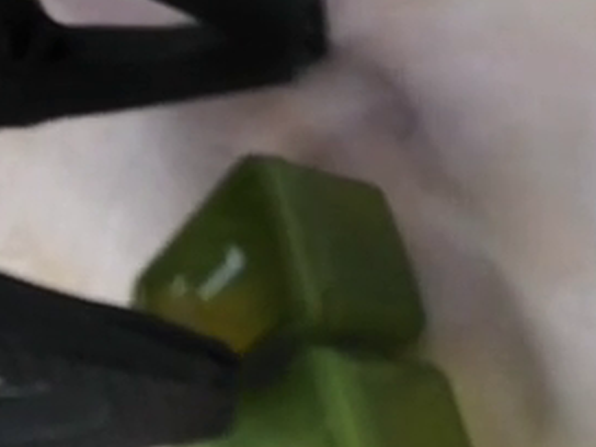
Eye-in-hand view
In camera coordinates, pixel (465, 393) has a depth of 0.149 m.
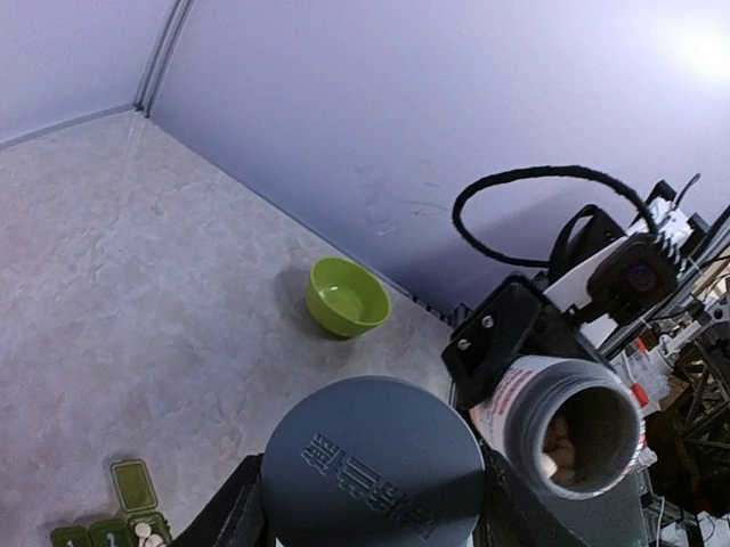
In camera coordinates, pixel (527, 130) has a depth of 0.567 m.
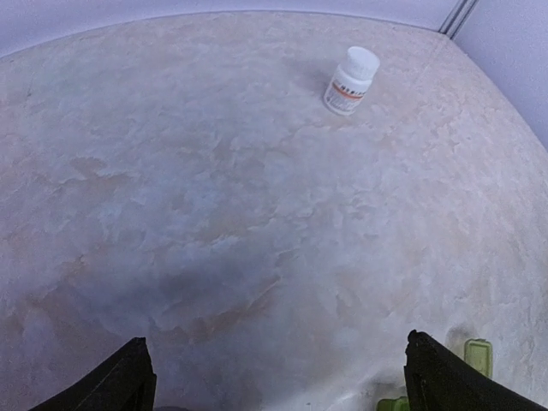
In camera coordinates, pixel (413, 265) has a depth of 0.202 m.
